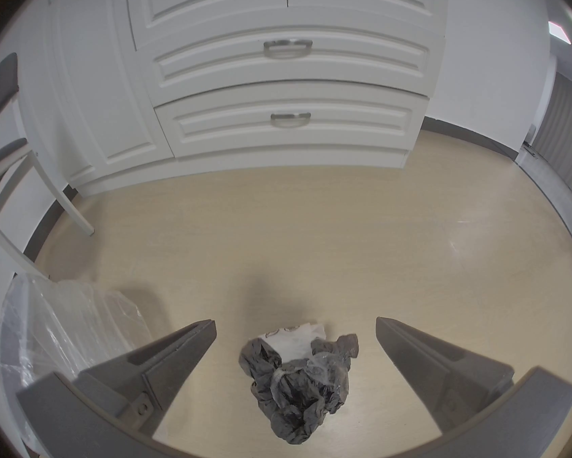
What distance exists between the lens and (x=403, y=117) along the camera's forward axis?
0.388 meters

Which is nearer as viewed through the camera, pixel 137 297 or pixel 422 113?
pixel 137 297

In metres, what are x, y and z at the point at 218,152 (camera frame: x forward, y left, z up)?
(0.524, 0.217, 0.245)

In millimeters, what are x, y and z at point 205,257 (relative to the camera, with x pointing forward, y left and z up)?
(360, 175, -61)

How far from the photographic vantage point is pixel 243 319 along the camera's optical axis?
0.274 meters

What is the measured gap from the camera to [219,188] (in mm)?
519

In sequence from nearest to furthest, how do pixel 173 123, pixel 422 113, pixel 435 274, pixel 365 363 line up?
pixel 365 363
pixel 435 274
pixel 422 113
pixel 173 123

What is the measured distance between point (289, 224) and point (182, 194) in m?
0.375

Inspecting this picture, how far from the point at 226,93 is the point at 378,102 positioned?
0.397 m

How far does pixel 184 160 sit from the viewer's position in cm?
54.1

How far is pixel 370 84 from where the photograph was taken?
33.8cm

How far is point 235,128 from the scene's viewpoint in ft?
1.504

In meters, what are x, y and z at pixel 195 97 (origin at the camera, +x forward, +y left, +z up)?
(0.377, 0.245, 0.353)

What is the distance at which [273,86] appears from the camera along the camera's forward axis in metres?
0.366

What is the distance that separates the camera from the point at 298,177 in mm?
516

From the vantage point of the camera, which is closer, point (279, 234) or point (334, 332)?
point (334, 332)

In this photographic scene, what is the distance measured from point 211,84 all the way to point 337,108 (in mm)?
332

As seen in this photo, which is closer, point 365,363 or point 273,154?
point 365,363

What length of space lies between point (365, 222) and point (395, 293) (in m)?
0.176

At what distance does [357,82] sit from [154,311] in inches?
27.15

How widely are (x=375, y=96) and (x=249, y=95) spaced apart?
326mm

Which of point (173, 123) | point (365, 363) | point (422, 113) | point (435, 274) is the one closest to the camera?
point (365, 363)

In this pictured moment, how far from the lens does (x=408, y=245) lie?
33.8 cm
